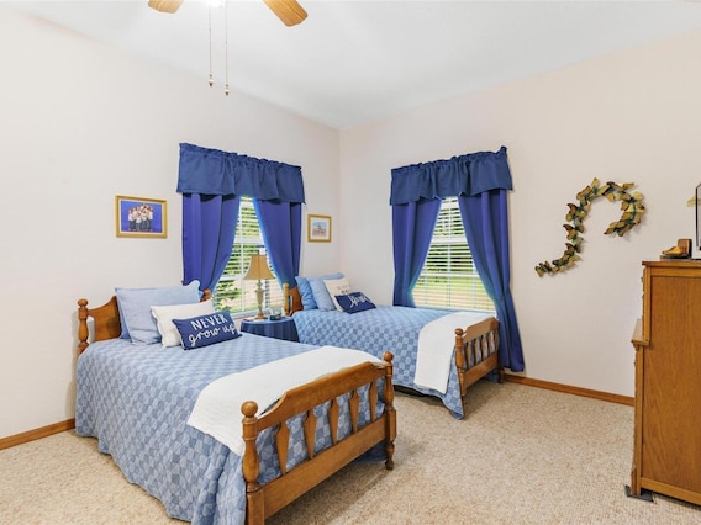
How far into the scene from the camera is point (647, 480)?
2.02 metres

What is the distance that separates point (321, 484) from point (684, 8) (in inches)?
151

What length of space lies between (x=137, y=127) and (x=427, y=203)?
9.29 ft

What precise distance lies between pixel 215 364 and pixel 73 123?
82.6 inches

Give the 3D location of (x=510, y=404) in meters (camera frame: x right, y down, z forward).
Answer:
(1.31, 1.17, 3.30)

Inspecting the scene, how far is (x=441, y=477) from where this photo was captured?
2243 mm

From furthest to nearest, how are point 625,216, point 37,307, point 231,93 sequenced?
1. point 231,93
2. point 625,216
3. point 37,307

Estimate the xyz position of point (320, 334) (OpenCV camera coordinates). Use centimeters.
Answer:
(-30, 71, 395)

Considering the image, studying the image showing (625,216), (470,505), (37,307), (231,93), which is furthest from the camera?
(231,93)

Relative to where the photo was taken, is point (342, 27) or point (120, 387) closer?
point (120, 387)

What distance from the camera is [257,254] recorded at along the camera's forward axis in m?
4.01

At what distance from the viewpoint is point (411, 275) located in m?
4.46

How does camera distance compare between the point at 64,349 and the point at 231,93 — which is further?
the point at 231,93

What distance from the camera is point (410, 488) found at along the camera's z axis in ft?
7.01

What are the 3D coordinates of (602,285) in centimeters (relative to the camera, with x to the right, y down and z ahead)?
(211, 19, 338)

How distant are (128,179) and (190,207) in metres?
0.53

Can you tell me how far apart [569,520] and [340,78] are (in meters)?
3.58

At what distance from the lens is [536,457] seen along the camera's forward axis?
96.4 inches

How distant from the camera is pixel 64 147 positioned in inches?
112

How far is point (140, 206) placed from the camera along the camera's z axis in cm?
322

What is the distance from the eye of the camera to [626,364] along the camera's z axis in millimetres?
3295

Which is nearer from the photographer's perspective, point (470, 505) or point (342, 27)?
point (470, 505)

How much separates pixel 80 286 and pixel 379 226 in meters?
3.04
